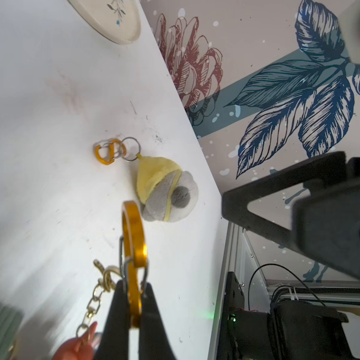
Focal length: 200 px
I want to know how far the point at 122,195 is from the camera. Give it in centimeters. Number only.
22.4
What is the depth value of the point at 336,49, in centimeters? Number only.
45.5
In this image, which is closer: the point at 280,90 or the point at 144,150?
point at 144,150
What is the range offset of the point at 217,135 behind the point at 68,221, in centimeters? Number only.
42.5
